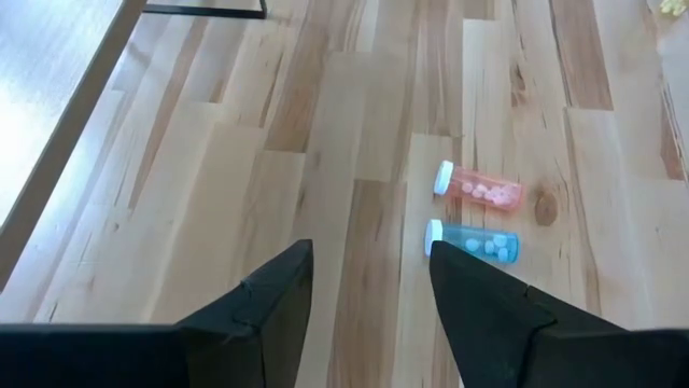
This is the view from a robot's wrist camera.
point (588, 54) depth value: 328 mm
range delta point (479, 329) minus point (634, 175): -202 mm
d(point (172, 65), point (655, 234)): 444 mm
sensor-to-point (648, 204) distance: 269 mm
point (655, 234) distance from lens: 260 mm
